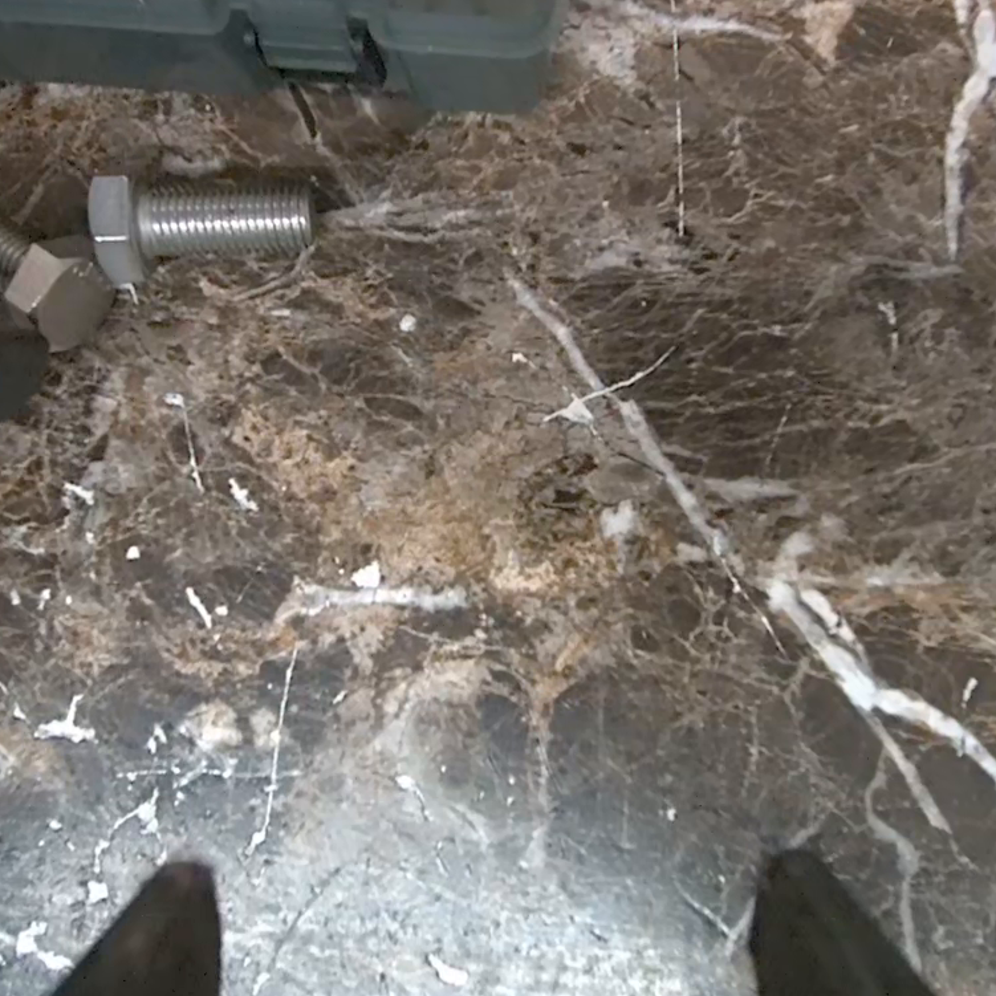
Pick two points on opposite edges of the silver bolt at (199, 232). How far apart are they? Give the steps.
True size ≈ 5.0 cm
Edges: (90, 232), (312, 232)
Size in pixels = 312 - 90 = 222 px
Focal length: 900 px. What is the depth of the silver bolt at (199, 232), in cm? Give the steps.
Distance = focal length · true size / size in pixels = 900 · 5.0 / 222 = 20.3 cm
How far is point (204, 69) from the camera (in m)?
0.21
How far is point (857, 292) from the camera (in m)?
0.22
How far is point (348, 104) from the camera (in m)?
0.23
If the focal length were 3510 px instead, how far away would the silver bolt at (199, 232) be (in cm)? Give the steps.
Distance = focal length · true size / size in pixels = 3510 · 5.0 / 222 = 79.1 cm
